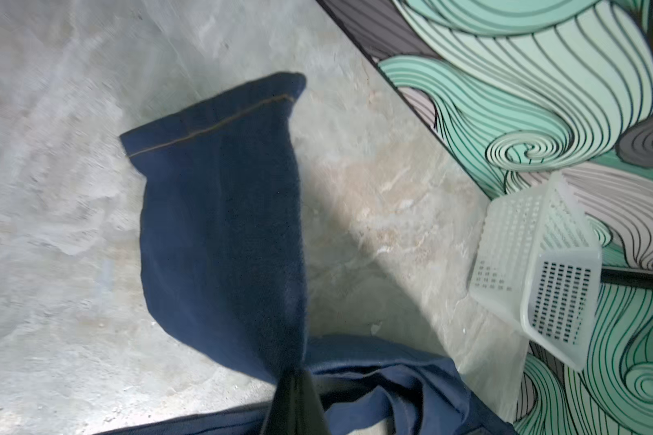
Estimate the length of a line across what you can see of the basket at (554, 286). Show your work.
True size ≈ 26.6 cm
Edge pixels: (524, 334), (562, 175)
Size in pixels = √((562 - 524)² + (334 - 175)²) = 163 px
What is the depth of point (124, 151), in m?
0.23
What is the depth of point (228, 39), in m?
0.28
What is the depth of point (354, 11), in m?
0.36
